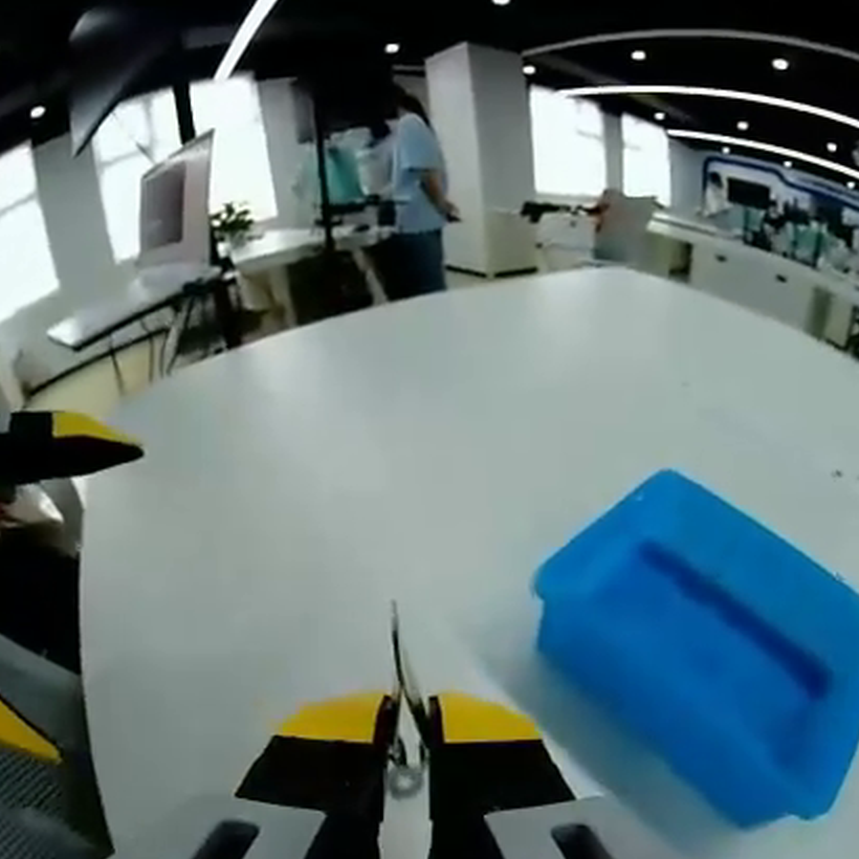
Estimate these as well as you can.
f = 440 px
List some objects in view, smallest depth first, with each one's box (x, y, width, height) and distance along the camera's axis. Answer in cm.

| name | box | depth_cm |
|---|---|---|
| computer monitor | [136, 130, 78, 138] | 58.4 |
| white desk | [48, 264, 170, 88] | 59.5 |
| white desk | [228, 224, 155, 103] | 177.3 |
| green potted plant | [212, 203, 42, 44] | 241.7 |

